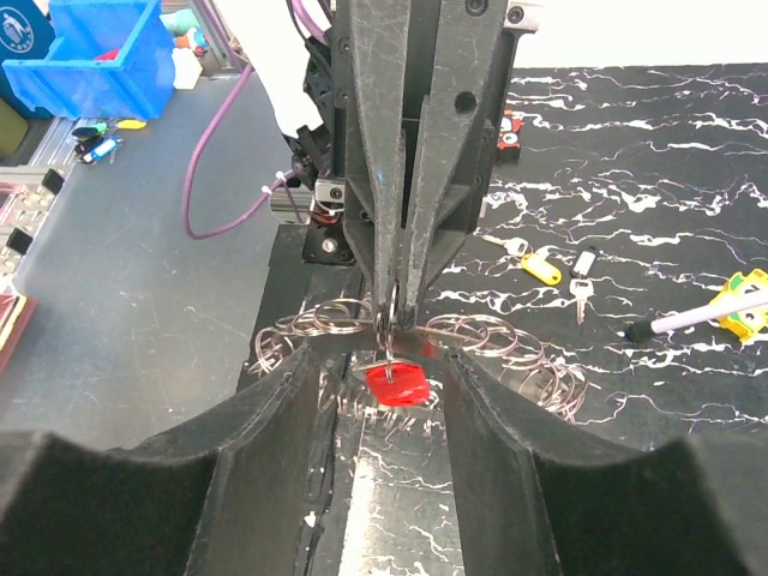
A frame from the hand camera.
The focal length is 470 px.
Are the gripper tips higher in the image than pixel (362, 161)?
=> No
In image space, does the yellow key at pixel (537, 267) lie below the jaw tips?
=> No
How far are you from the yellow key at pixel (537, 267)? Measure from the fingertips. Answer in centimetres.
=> Roughly 42.7 centimetres
